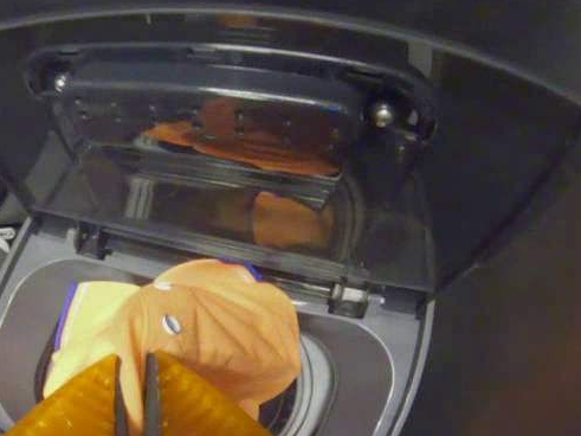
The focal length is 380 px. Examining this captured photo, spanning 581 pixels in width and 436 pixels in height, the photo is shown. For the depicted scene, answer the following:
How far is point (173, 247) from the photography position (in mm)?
285

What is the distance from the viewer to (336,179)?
19.1 centimetres

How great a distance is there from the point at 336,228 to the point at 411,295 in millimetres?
104

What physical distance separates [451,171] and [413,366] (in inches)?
6.48

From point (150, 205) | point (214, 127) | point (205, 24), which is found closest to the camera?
point (205, 24)

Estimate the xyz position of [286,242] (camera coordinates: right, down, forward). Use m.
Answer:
(-0.002, 0.018, 0.250)

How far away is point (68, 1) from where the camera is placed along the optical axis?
0.36 m

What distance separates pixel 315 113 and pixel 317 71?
0.066ft

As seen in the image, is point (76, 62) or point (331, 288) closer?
point (76, 62)

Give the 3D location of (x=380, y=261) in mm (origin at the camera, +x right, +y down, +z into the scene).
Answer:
(63, 32, 252)

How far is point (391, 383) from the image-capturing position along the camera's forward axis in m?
0.25

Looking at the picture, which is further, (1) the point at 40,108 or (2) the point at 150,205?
(2) the point at 150,205

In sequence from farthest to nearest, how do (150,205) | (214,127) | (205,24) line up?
1. (150,205)
2. (214,127)
3. (205,24)

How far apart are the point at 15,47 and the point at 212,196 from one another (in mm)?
144

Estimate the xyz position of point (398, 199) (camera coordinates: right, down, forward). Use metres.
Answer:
(0.060, -0.010, 0.200)

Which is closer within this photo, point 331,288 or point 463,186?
point 463,186

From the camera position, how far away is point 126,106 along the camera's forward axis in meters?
0.16

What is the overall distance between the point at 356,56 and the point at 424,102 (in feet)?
0.12

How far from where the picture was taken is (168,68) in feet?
0.46

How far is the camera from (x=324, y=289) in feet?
0.93

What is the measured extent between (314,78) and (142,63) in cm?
7.1

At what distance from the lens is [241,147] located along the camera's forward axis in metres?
0.18

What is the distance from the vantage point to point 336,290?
275 millimetres
